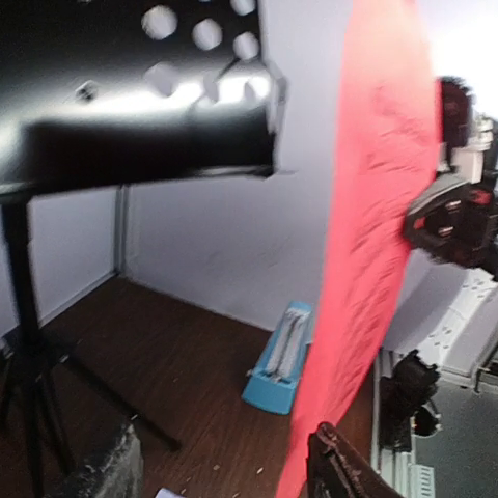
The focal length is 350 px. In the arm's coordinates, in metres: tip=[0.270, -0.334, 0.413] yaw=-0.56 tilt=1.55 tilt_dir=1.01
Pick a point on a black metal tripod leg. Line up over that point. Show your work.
Black metal tripod leg: at (72, 363)
Where the gripper would land: below the image
Error right in the image ≈ -0.122 m
Error up in the image ≈ 0.159 m
Image right, in the arm's axes = (cos(yaw), sin(yaw)) = (cos(-0.56), sin(-0.56)) = (0.847, -0.531)
Image up, in the arm's axes = (-sin(yaw), cos(yaw)) = (0.531, 0.847)
Move = error right × image right + error up × image up = -0.122 × (0.847, -0.531) + 0.159 × (0.531, 0.847) = (-0.019, 0.199) m
New position = tip + move = (0.270, -0.334) + (-0.019, 0.199) = (0.251, -0.135) m
Length of the move = √((-0.019)² + 0.199²) = 0.200 m
Already lined up (within 0.02 m)? 0.200 ≥ 0.02, so no
